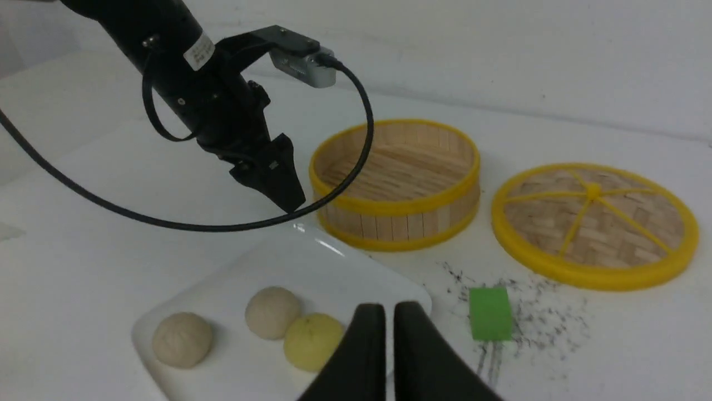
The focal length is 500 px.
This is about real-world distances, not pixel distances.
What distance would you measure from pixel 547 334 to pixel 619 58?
0.417m

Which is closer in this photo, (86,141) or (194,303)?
(194,303)

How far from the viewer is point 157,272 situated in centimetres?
57.5

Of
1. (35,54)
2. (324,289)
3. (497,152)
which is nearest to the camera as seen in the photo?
(324,289)

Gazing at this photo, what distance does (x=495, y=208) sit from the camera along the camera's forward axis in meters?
0.560

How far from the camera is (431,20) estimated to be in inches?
29.85

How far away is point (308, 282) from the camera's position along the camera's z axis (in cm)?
52.8

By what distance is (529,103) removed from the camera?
754mm

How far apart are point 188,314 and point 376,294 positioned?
7.16 inches

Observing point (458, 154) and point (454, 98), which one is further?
point (454, 98)

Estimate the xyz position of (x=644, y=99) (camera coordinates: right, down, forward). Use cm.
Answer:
(38.9, -14.2, 67.7)

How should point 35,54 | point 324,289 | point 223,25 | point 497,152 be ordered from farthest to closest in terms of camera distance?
point 35,54, point 223,25, point 497,152, point 324,289

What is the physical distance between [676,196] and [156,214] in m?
0.629

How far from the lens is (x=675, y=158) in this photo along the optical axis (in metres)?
0.641

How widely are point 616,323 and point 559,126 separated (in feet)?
1.206

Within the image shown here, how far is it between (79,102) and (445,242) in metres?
0.823

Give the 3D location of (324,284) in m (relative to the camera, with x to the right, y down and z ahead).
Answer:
(-0.031, 0.082, 0.526)

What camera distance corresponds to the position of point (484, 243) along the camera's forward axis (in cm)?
54.4

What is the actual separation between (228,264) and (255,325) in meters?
0.116

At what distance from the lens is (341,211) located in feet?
1.800

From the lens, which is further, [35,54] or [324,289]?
[35,54]

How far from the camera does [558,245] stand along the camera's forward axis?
49.9 cm

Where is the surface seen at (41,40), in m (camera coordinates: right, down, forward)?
(-0.788, -0.416, 1.276)
